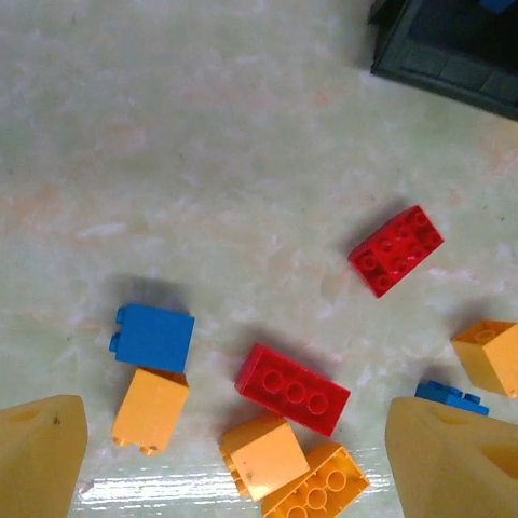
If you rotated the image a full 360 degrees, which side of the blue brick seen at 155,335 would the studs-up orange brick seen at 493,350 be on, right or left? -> right
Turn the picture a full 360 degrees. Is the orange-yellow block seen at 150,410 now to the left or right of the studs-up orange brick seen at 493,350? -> left
